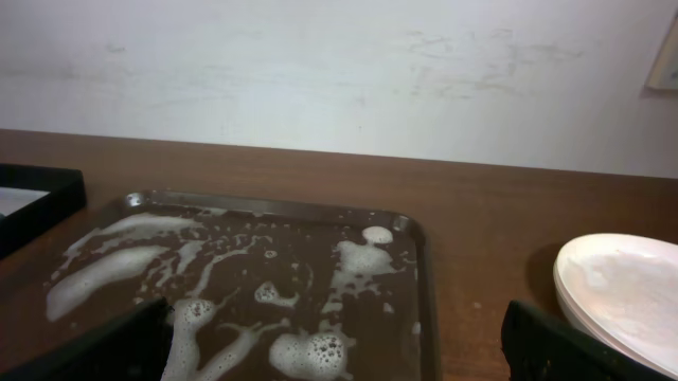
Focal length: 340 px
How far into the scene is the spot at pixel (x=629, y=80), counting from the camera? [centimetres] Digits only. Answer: 50.2
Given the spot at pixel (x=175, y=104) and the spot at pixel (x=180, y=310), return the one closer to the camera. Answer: spot at pixel (x=180, y=310)
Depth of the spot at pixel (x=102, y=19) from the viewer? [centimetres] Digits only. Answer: 59.7
